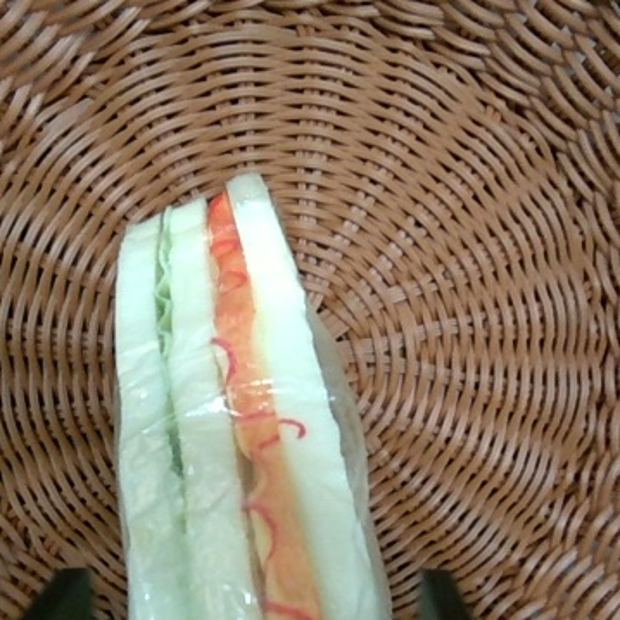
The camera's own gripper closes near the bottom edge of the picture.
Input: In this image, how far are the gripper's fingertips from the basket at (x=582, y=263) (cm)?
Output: 15.1 centimetres.
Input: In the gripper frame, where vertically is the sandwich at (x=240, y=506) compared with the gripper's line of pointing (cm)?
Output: I'd say 2.9 centimetres up.
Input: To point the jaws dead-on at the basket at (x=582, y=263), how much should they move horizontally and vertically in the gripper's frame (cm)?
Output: It's 10.4 centimetres right and 7.9 centimetres up in the gripper's frame.
